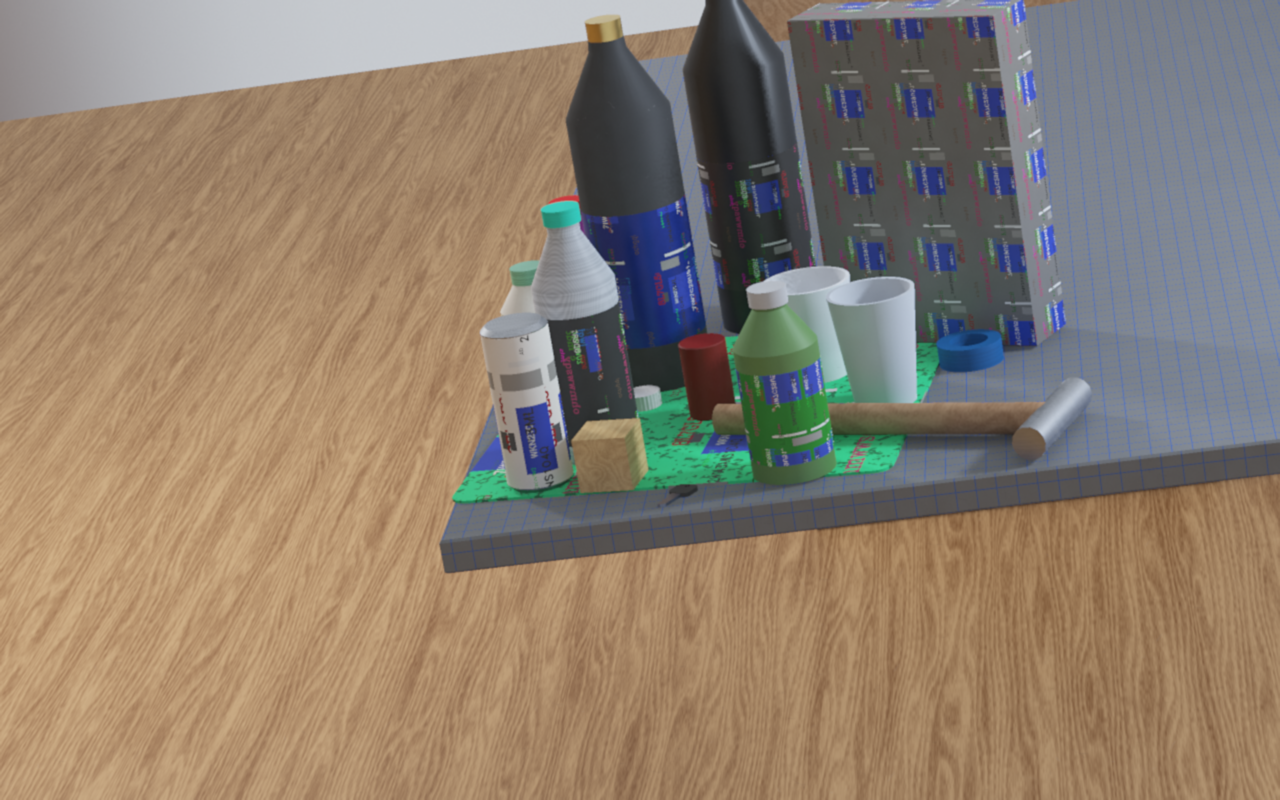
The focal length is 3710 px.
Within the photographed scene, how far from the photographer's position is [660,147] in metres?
3.039

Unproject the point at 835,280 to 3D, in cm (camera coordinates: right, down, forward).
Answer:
(16.2, -9.9, 306.6)

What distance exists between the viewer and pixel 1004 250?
119.30 inches

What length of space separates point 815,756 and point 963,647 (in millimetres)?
302

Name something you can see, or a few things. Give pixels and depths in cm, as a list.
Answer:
- cylinder (706, 374): 298.6 cm
- key (678, 493): 284.2 cm

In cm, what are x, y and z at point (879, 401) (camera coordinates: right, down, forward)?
(19.1, 0.1, 294.8)

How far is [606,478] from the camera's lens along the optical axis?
9.421 ft

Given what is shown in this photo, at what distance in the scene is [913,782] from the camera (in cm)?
386.8

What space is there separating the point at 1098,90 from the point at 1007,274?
836 mm

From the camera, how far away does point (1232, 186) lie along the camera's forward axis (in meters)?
3.410

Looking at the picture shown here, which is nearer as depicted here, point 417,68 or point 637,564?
point 637,564

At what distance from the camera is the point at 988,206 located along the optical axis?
302.4 cm

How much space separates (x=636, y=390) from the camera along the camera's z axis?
3.066 meters

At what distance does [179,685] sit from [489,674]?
40.1 centimetres

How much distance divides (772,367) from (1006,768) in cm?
117.9

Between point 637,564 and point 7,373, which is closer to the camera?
point 637,564

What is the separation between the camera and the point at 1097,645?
4.136 metres

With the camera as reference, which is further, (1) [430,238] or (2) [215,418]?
(1) [430,238]
